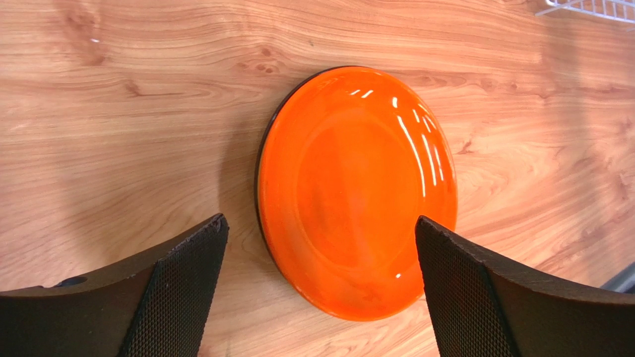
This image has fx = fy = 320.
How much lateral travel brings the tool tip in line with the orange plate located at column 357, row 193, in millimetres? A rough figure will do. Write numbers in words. right by twenty-four millimetres
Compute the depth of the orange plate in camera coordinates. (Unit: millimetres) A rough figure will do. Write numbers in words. two hundred ten millimetres
